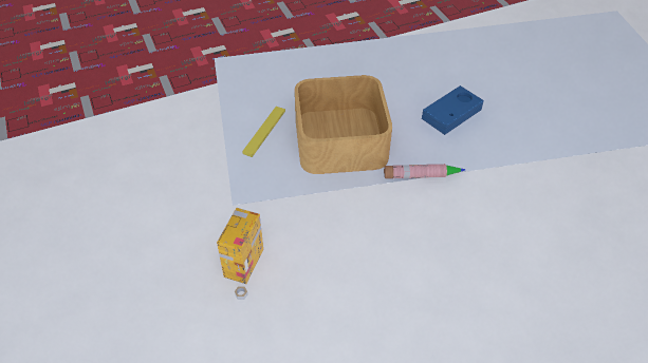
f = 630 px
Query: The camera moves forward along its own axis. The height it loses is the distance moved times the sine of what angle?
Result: 49 deg
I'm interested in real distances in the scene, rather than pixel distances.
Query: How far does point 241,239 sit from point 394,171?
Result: 236 mm
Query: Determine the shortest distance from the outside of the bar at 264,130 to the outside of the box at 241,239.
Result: 140 mm
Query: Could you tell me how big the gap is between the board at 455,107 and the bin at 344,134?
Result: 59 mm
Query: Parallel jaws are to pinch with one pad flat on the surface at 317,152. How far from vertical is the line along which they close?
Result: 90 deg
